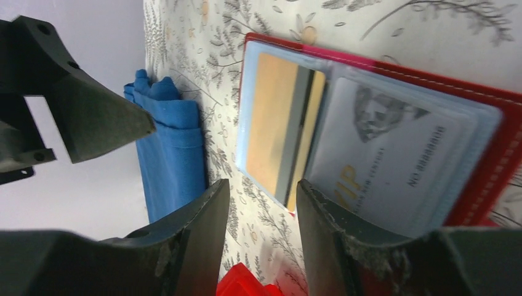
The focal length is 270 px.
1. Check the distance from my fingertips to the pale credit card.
approx. 7.1 centimeters
